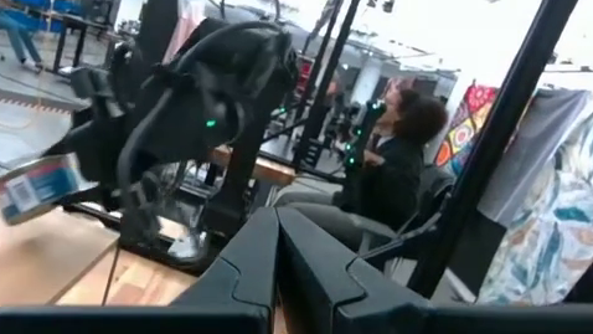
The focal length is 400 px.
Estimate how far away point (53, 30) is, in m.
4.903
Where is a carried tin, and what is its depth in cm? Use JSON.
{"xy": [31, 188], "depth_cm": 41.1}
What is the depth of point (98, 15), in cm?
490.6
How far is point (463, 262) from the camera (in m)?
3.393
